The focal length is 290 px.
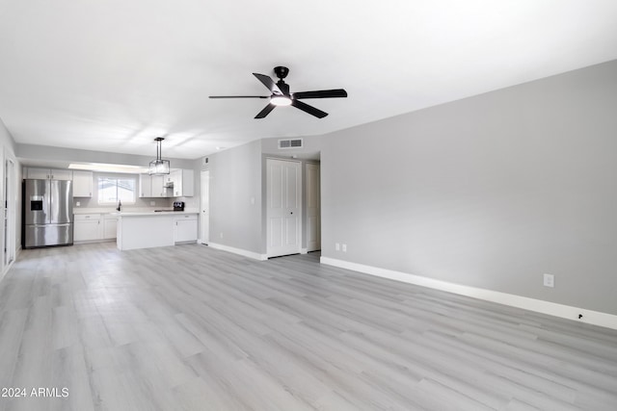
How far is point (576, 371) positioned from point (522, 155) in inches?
85.7

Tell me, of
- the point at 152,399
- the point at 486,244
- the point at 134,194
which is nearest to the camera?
the point at 152,399

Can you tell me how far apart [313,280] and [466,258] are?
6.93ft

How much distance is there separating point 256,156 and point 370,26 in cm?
417

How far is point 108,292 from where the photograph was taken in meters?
3.75

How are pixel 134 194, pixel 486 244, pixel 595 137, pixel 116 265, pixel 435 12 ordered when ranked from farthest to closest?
pixel 134 194 → pixel 116 265 → pixel 486 244 → pixel 595 137 → pixel 435 12

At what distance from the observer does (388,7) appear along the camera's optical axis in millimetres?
1992

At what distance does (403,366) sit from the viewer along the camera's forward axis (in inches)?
82.0

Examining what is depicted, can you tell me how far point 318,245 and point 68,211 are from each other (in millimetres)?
6920

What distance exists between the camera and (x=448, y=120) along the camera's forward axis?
3.82 meters

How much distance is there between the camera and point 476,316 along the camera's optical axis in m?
3.00

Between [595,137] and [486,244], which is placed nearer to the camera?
[595,137]

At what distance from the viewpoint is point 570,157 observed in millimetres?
2945

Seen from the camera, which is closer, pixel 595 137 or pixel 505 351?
pixel 505 351

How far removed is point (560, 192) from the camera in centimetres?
300

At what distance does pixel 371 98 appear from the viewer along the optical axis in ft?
12.1

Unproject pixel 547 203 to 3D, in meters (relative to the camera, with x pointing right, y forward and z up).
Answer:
(2.56, 3.08, 0.02)

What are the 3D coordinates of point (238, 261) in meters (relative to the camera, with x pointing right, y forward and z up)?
(-1.41, 5.79, -1.13)

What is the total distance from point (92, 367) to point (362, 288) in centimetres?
301

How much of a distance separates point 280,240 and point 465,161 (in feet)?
12.8

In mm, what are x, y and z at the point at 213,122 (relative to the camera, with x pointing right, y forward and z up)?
(-1573, 4754, 1373)

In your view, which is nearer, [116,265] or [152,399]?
[152,399]

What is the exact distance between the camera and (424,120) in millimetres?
4059
